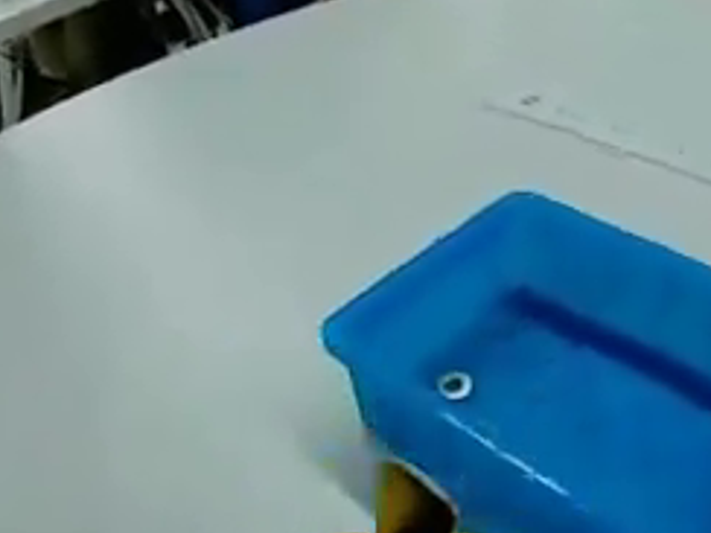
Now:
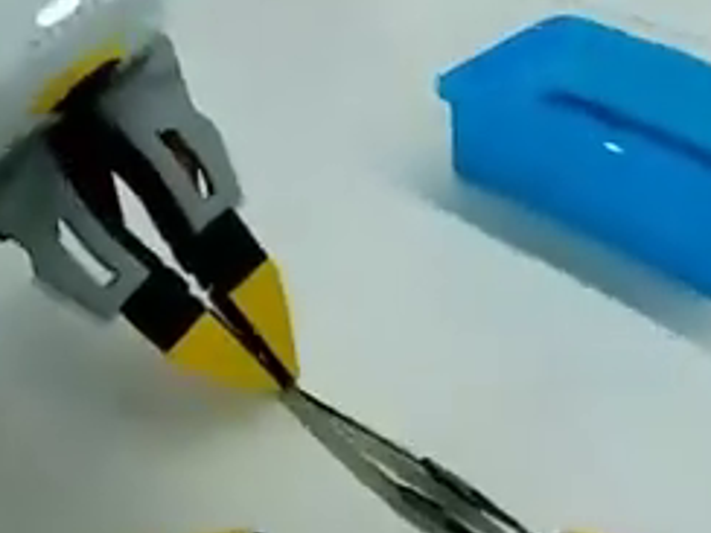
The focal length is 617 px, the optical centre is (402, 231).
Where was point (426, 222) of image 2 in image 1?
[314, 503]
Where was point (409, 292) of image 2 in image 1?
out of view
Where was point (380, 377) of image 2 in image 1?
out of view
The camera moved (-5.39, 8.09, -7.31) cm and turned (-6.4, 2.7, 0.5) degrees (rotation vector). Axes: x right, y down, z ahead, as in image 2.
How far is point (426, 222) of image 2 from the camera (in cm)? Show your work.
In image 1: (314, 503)
Lens distortion: too large to triangulate
Depth: about 29.3 cm
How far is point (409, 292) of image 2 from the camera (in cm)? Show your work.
In image 1: out of view, so can't triangulate
Depth: about 26.0 cm
